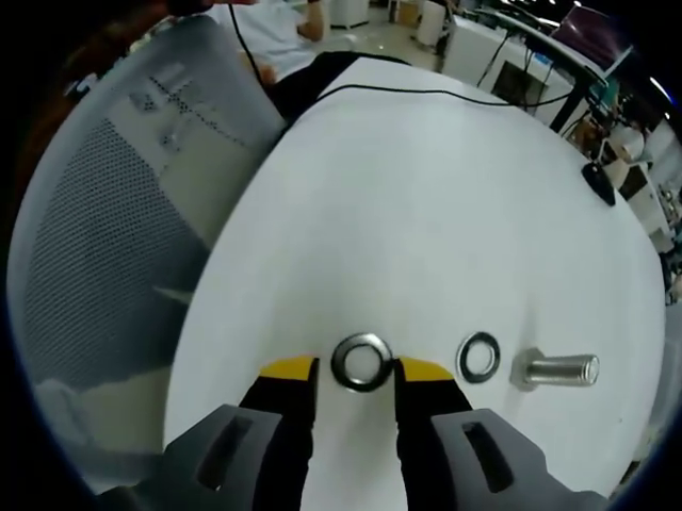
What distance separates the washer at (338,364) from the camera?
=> The washer at (338,364) sits about 12.1 cm away.
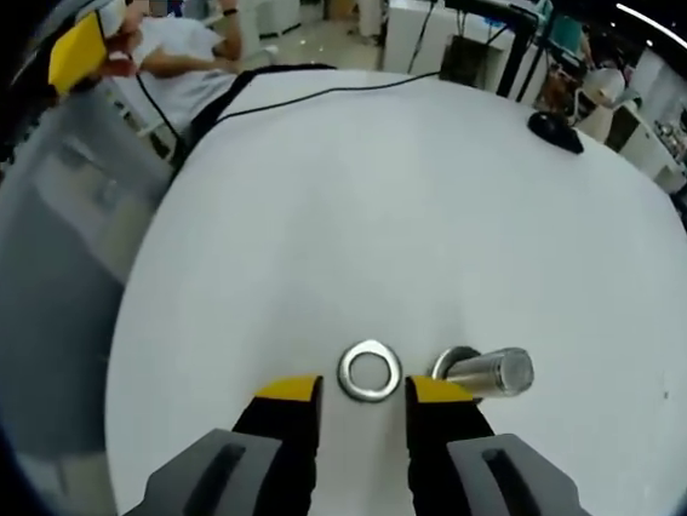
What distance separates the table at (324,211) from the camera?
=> The table at (324,211) sits about 18.2 cm away.
